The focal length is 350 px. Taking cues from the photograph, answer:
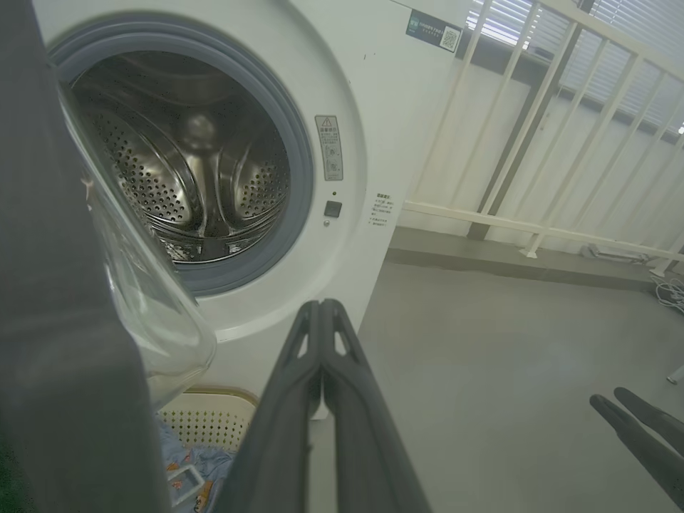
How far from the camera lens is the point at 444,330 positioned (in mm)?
1306

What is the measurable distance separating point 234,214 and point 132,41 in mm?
206

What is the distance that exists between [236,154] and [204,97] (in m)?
0.069

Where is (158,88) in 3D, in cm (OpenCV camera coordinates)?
(-18.7, -17.0, 34.2)

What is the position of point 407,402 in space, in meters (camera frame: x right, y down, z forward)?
(0.165, 0.378, 0.925)

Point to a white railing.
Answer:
(551,142)

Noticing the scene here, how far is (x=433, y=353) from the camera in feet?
3.807

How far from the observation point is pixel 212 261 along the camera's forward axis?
452 millimetres

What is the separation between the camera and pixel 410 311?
1.372 meters

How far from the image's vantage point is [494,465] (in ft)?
2.692

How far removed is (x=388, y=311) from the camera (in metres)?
1.326

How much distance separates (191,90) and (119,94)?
0.072 meters

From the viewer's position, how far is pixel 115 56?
1.021 ft

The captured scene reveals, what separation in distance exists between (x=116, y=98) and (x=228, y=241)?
195 mm

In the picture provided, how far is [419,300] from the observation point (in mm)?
1467
